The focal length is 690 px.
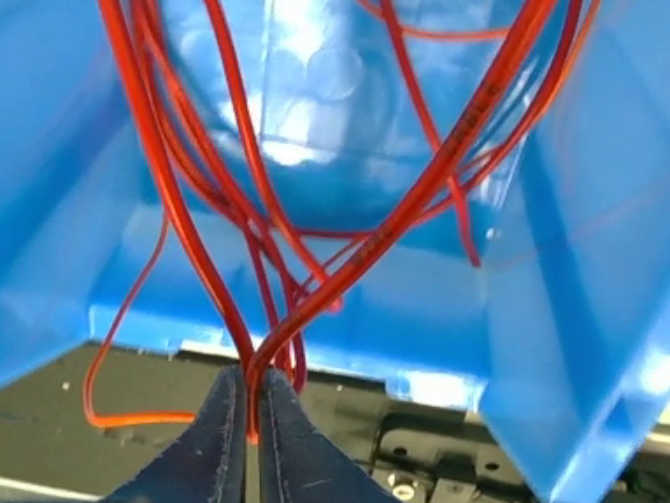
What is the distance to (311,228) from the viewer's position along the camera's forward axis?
25.0 cm

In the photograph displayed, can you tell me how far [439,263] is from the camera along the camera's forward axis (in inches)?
9.76

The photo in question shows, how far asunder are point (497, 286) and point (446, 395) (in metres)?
0.040

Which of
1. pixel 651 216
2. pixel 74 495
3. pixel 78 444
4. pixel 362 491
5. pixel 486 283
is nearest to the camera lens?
pixel 362 491

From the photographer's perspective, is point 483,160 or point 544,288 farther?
point 483,160

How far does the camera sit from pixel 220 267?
0.749 ft

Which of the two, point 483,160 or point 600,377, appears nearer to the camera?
point 600,377

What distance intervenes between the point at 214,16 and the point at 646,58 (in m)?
0.119

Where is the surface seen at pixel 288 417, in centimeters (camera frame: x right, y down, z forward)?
(-0.7, 2.6, 10.7)

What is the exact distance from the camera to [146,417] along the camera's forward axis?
323 millimetres

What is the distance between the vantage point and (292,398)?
4.67 inches

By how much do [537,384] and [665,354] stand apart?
0.163 ft

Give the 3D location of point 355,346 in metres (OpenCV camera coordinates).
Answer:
(0.006, 0.029, 0.213)

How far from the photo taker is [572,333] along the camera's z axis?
163 millimetres

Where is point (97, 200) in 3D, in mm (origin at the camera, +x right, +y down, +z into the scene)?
(-72, -15, 202)

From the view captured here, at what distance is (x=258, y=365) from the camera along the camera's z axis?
13.4 cm

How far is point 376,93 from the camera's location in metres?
0.221

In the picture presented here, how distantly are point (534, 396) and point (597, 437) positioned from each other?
0.110ft

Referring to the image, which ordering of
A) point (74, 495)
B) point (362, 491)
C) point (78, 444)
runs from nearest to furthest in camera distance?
point (362, 491), point (78, 444), point (74, 495)

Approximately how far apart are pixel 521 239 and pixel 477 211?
30mm

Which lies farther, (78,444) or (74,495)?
(74,495)

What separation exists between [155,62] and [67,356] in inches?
6.15

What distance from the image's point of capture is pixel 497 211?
0.798ft
